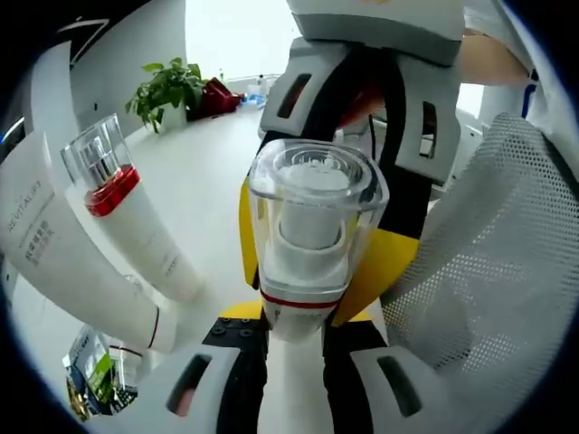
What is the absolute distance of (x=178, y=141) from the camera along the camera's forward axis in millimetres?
496

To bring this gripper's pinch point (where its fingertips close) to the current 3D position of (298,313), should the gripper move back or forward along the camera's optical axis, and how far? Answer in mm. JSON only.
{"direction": "back", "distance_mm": 62}

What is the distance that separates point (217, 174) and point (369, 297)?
1.053ft

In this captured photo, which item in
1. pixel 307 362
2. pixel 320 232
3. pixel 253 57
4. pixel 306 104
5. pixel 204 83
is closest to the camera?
pixel 320 232

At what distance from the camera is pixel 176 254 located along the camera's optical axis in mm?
130

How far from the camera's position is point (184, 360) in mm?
46

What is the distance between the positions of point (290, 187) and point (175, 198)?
30.0 centimetres

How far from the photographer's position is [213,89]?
0.67 m

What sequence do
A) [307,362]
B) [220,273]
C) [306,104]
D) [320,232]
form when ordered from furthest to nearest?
[220,273]
[307,362]
[306,104]
[320,232]

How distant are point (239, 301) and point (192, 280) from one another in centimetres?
4.7

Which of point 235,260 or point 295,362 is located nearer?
point 295,362

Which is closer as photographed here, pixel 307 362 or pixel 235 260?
pixel 307 362

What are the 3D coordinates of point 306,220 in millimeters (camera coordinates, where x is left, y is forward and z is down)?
(-3, 45, 1)

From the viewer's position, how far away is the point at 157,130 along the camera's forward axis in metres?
0.60

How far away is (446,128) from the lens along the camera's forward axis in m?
0.05

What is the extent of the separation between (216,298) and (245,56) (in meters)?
2.35

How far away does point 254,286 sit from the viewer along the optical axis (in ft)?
0.27

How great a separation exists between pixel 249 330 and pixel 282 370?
75 millimetres

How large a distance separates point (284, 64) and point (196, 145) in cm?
191.4

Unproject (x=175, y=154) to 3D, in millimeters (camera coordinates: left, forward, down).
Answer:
(313, 417, -166)

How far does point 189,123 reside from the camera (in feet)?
2.24

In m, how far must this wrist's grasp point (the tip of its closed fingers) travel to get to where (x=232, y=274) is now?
0.08

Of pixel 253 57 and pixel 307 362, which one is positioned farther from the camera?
pixel 253 57

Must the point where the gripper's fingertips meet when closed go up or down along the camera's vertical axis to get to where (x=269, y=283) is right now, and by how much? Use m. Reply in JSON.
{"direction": "up", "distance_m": 0.030}

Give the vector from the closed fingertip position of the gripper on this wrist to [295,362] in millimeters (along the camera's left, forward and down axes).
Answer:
(-4, -7, 61)

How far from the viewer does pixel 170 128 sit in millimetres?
642

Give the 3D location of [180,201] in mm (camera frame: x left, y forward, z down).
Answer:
(179, 266, -25)
